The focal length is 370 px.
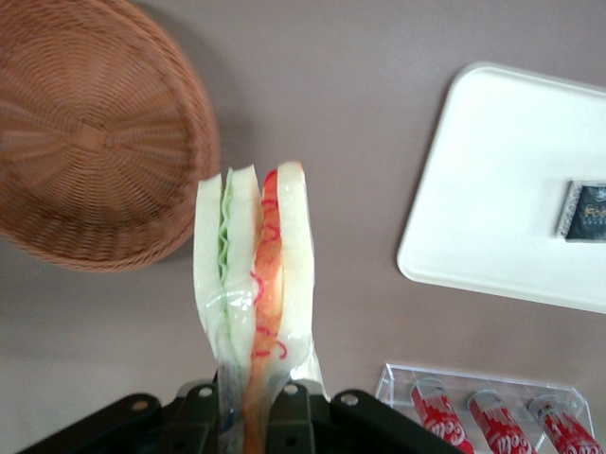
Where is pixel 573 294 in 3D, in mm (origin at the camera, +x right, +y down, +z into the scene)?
(371, 87, 505)

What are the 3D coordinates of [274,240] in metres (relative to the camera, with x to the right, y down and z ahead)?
(-0.011, 0.003, 0.132)

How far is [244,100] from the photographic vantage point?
1.334 feet

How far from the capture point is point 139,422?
0.097m

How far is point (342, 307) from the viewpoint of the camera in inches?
20.11

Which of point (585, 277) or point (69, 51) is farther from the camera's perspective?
point (585, 277)

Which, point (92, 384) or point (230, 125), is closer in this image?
point (230, 125)

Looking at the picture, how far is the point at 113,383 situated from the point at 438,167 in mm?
559

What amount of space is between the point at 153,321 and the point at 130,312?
1.34 inches

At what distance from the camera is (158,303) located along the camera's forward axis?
50.3cm

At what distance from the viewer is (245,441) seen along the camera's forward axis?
0.116m

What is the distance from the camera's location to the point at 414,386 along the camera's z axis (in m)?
0.561

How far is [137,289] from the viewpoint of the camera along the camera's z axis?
49.5cm

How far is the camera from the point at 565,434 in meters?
0.514

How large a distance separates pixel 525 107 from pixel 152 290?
51.2cm

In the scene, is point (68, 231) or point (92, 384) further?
point (92, 384)

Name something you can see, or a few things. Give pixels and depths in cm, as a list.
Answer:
- sandwich (255, 284): 12.7 cm

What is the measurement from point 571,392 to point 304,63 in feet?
2.042
